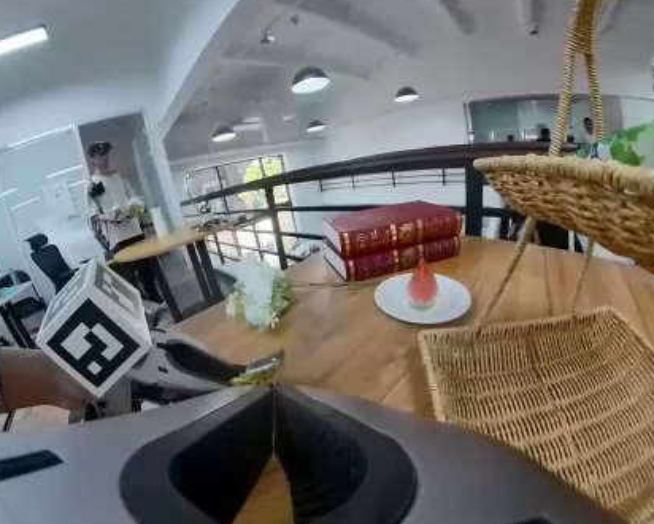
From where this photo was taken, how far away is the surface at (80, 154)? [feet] ~6 feet
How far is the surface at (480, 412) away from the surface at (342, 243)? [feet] ~1 foot
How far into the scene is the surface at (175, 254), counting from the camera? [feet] ~10 feet
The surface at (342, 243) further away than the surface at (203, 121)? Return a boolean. False
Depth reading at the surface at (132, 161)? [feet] ~8 feet
